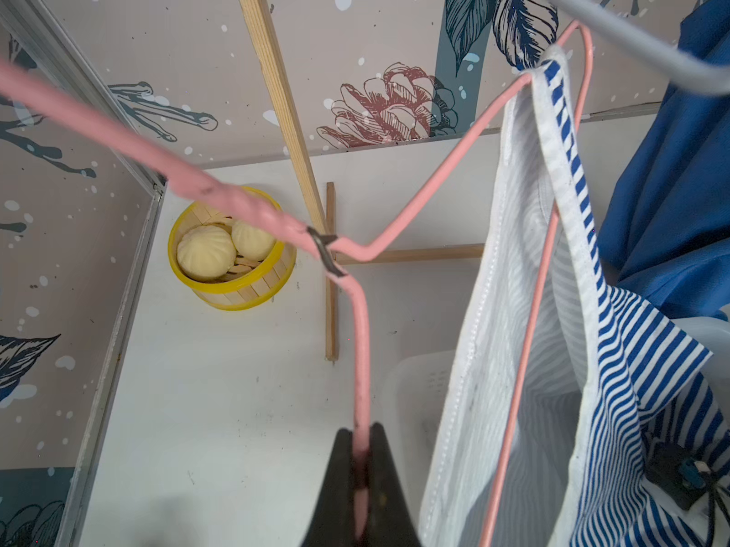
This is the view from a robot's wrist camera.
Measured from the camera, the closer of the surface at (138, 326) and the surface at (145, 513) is the surface at (145, 513).
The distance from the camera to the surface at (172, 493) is 0.337 m.
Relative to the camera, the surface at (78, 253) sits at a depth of 0.423 m.
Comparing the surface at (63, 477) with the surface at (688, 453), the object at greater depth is the surface at (63, 477).
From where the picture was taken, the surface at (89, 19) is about 0.392 m away.
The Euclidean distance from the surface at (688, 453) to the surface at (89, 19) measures 0.797 m.
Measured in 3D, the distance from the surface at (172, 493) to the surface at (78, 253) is 0.336 m.
